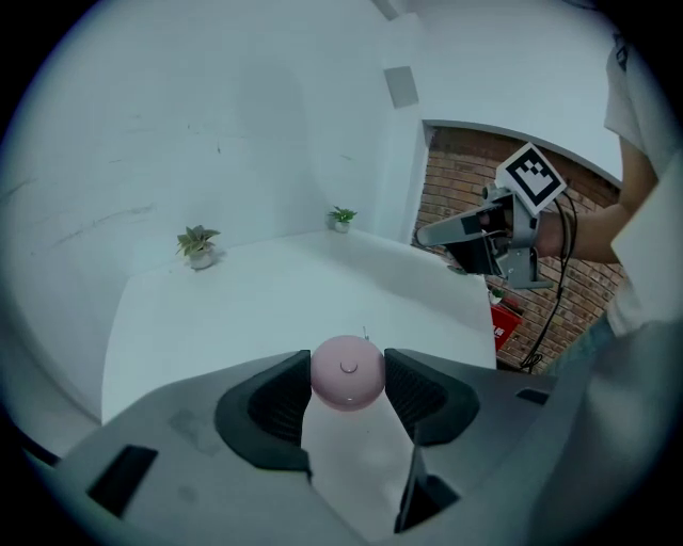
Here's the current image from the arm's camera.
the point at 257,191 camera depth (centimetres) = 38.9
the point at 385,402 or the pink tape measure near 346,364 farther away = point at 385,402
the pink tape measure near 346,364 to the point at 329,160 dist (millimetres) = 644
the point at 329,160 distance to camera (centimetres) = 52.3
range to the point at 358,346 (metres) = 0.097
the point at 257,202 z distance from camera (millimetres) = 402
